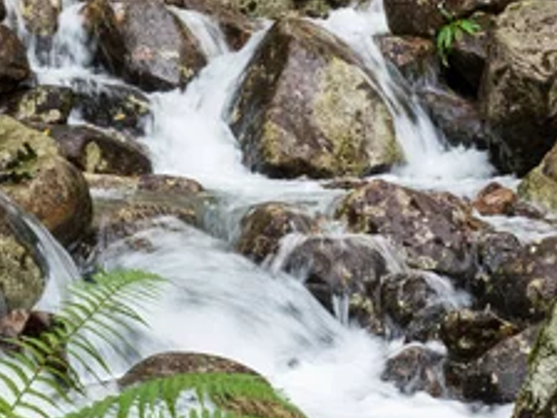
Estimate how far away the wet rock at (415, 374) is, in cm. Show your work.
Endpoints: (382, 376), (446, 376)
Physical span ≈ 32.4 cm
Span in pixels = 446 - 382 = 64 px
Focal length ≈ 1290 px
Depth = focal length × physical span / span in pixels = 1290 × 32.4 / 64 = 653.1 cm
